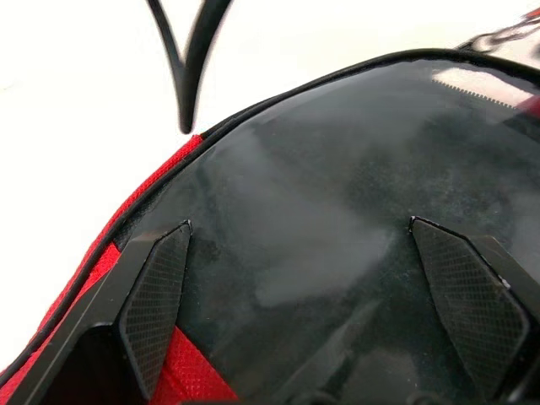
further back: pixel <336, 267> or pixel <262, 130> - pixel <262, 130>
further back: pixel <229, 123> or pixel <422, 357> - pixel <229, 123>
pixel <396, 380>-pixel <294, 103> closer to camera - pixel <396, 380>
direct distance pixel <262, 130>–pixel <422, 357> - 90 millimetres
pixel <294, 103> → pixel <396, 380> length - 101 millimetres
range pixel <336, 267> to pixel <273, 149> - 50 millimetres
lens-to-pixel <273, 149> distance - 123 millimetres
